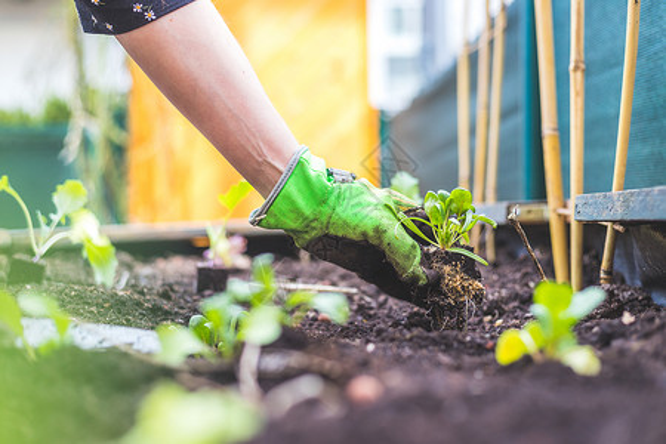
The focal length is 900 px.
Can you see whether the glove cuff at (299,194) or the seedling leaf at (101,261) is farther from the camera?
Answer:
the seedling leaf
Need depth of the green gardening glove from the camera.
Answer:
89.1 cm
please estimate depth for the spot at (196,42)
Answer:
84.0 cm
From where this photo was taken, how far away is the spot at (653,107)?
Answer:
96.7 cm
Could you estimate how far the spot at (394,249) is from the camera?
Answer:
89.2 cm
